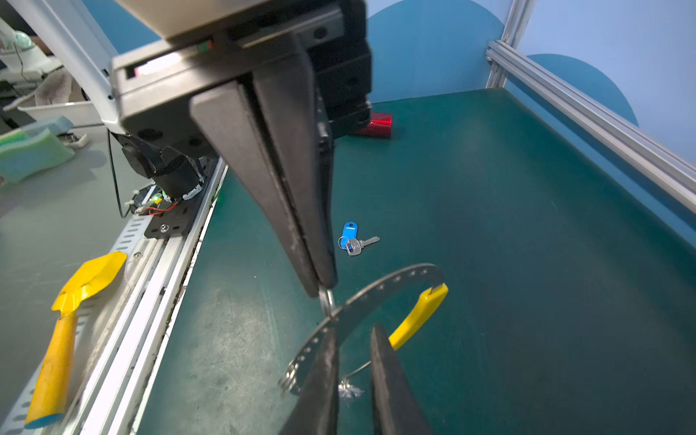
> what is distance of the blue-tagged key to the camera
39.2 cm
